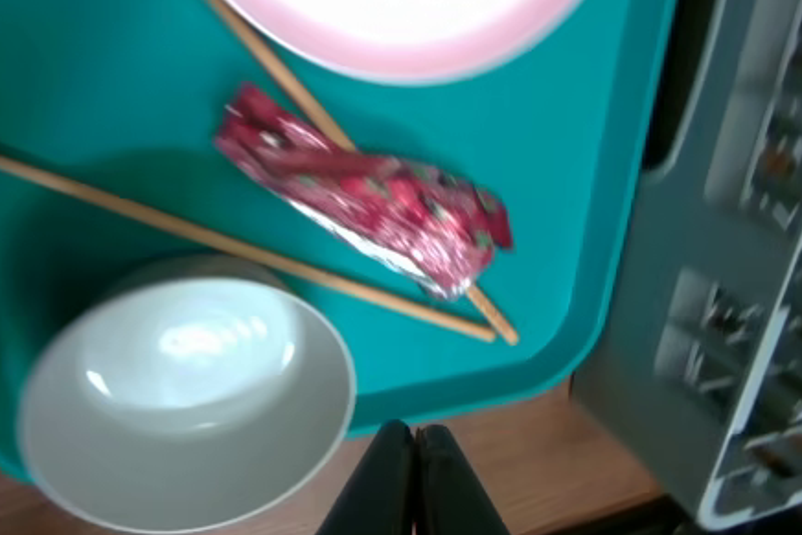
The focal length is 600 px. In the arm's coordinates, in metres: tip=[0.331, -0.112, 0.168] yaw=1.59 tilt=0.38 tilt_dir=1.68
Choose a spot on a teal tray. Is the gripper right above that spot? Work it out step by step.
Teal tray: at (35, 41)
Where the gripper would land: (266, 171)
Gap right in the picture: about -0.069 m
Gap up in the picture: about 0.046 m
Picture right, in the arm's axes = (cos(yaw), sin(yaw)) = (cos(1.59), sin(1.59)) = (-0.019, 1.000)
Picture up, in the arm's axes = (-sin(yaw), cos(yaw)) = (-1.000, -0.019)
Move = gap right * picture right + gap up * picture up = -0.069 * (-0.019, 1.000) + 0.046 * (-1.000, -0.019) = (-0.045, -0.070) m
New position = tip + move = (0.331, -0.112) + (-0.045, -0.070) = (0.286, -0.182) m
Length of the move = sqrt((-0.045)^2 + (-0.070)^2) = 0.083 m
Lined up (within 0.02 m)? 0.083 >= 0.02, so no
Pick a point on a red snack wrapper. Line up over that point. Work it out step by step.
Red snack wrapper: at (423, 223)
Where the gripper would land: (266, 171)
Gap right in the picture: about 0.062 m
Gap up in the picture: about -0.029 m
Picture right, in the arm's axes = (cos(yaw), sin(yaw)) = (cos(1.59), sin(1.59)) = (-0.019, 1.000)
Picture up, in the arm's axes = (-sin(yaw), cos(yaw)) = (-1.000, -0.019)
Move = gap right * picture right + gap up * picture up = 0.062 * (-0.019, 1.000) + (-0.029) * (-1.000, -0.019) = (0.028, 0.063) m
New position = tip + move = (0.331, -0.112) + (0.028, 0.063) = (0.359, -0.049) m
Length of the move = sqrt(0.028^2 + 0.063^2) = 0.069 m
Lined up to begin with (within 0.02 m)? 0.069 >= 0.02, so no
